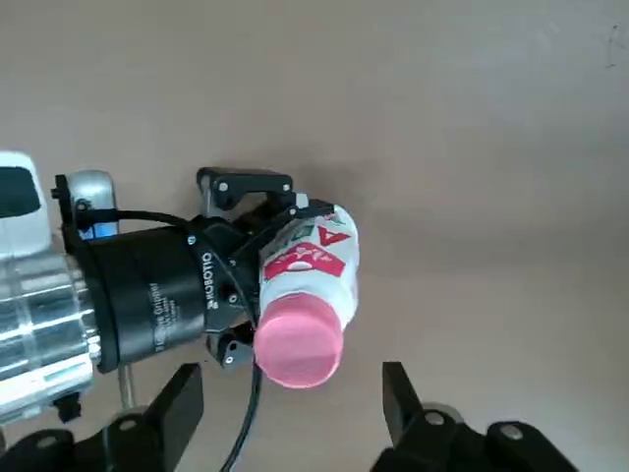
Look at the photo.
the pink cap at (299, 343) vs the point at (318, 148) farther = the point at (318, 148)
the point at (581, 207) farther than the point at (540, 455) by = 0.250 m
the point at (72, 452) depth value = 0.098 m
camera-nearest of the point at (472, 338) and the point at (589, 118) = the point at (589, 118)
